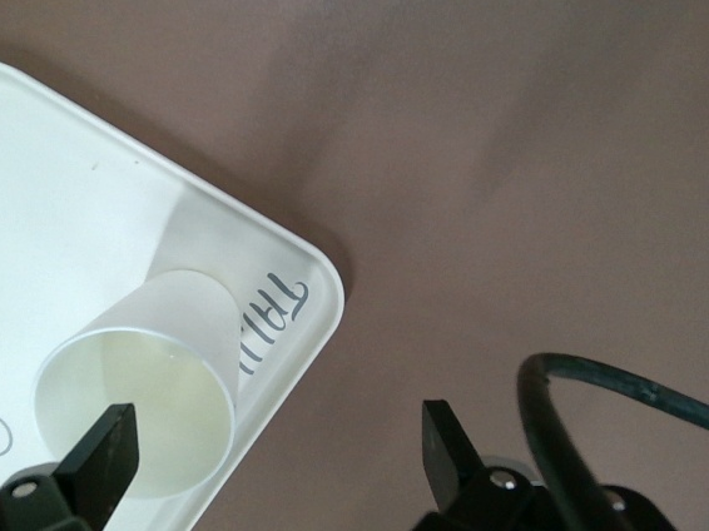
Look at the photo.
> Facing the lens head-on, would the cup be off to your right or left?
Right.
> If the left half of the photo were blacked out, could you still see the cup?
No.
